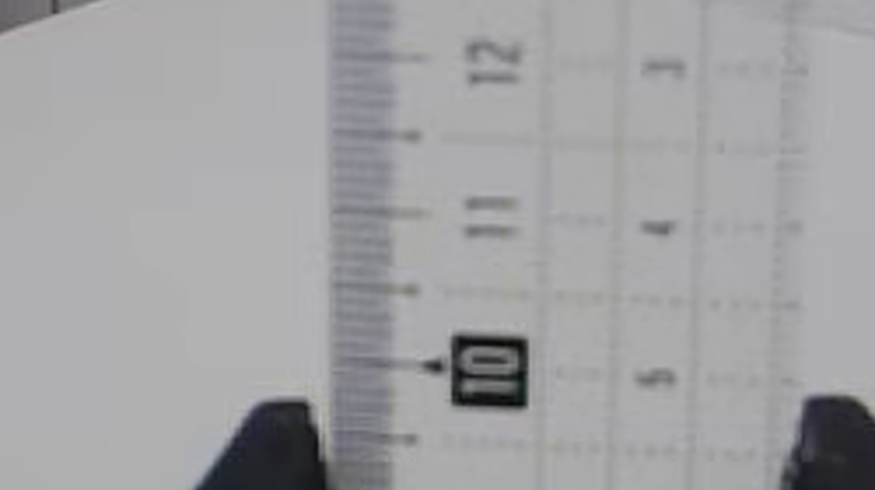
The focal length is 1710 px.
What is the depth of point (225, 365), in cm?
57.0
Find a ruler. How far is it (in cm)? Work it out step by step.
Position in the image: (568, 155)
Edges: (329, 228), (794, 225)
Apparent size = √((794 − 329)² + (228 − 225)²) = 465 px
Actual size ≈ 2.9 cm
Depth = focal length × actual size ÷ apparent size = 1710 × 2.9 ÷ 465 = 10.7 cm
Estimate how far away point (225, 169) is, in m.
0.715
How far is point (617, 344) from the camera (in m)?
0.109
